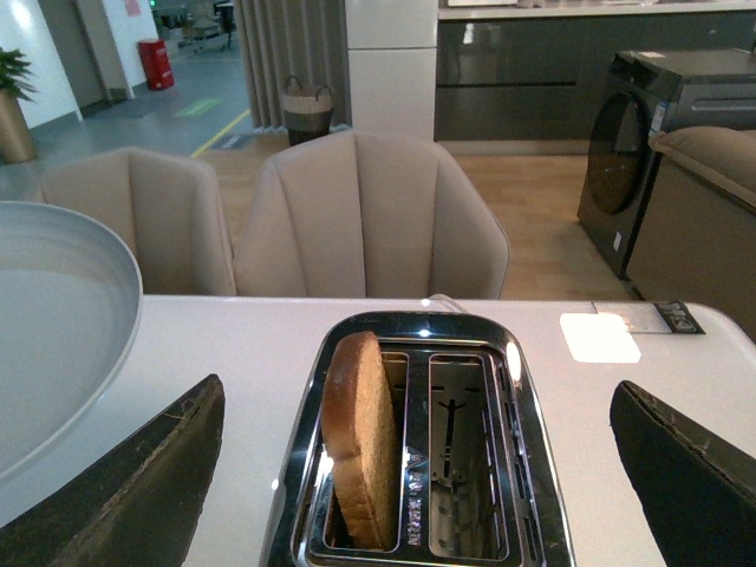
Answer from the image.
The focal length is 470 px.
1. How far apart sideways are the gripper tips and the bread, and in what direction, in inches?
left 0.7
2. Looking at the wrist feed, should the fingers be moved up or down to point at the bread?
down
